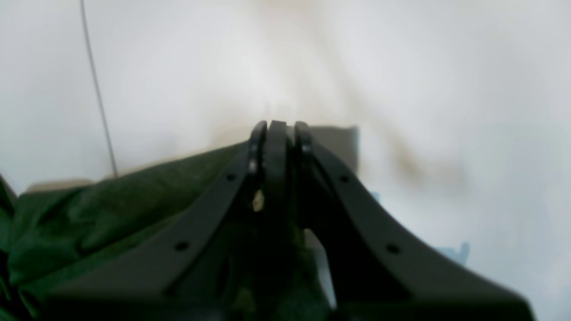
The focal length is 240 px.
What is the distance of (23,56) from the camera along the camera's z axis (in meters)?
0.123

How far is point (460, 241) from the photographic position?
0.133 metres

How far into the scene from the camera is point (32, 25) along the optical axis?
12.0cm

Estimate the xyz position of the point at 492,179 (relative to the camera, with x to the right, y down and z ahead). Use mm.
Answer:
(106, 9, 125)

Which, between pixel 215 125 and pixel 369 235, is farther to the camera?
pixel 215 125

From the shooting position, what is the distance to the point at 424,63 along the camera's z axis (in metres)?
0.116

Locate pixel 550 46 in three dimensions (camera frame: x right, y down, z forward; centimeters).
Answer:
(12.4, -5.3, 11.1)

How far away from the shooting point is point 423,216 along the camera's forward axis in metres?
0.131

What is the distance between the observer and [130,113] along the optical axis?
0.415 ft

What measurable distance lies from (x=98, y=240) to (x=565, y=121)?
0.800 ft

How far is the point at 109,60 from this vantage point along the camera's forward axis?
12.2cm

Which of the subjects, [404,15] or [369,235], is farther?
[404,15]

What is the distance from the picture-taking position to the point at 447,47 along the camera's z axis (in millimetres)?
114

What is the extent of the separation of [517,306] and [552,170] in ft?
0.425

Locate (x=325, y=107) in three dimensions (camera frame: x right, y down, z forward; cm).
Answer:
(1.9, -2.7, 12.2)

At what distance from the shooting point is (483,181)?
0.126 m

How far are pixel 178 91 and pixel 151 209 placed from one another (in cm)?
6.1

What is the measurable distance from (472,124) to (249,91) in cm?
11.2

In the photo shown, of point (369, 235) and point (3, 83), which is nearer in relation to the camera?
point (369, 235)

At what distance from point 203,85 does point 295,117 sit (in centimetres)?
4.9

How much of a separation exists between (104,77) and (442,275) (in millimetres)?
159
